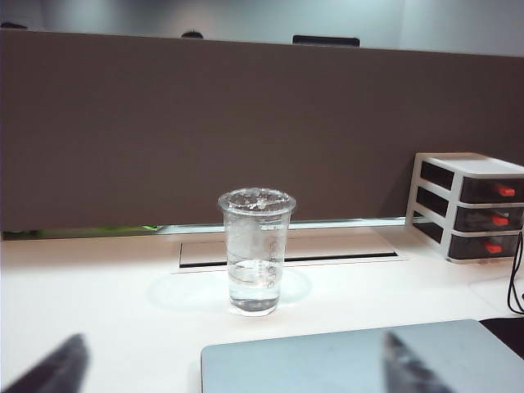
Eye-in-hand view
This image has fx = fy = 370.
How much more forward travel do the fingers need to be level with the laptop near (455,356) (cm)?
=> That'd be 19.2 cm.
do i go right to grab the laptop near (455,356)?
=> yes
